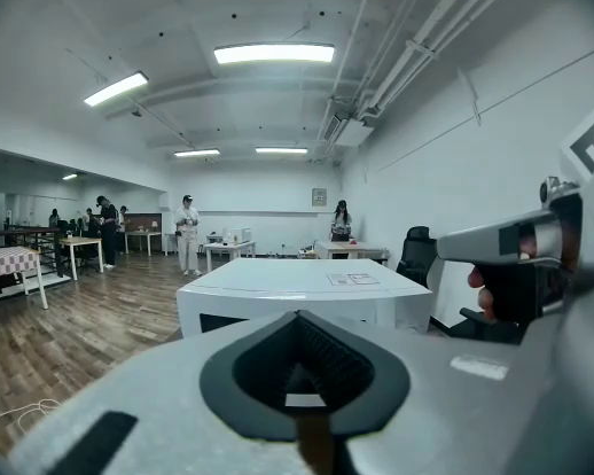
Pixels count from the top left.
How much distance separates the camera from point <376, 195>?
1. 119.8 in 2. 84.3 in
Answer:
1. 119.8 in
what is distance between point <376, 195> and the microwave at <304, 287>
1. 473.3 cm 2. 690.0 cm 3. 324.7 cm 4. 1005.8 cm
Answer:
3. 324.7 cm
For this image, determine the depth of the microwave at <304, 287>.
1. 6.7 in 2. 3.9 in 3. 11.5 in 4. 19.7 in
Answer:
3. 11.5 in
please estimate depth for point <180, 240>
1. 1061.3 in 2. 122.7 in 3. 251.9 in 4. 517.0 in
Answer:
2. 122.7 in
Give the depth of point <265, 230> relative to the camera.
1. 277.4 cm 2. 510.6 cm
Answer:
2. 510.6 cm
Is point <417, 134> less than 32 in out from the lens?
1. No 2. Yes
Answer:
1. No
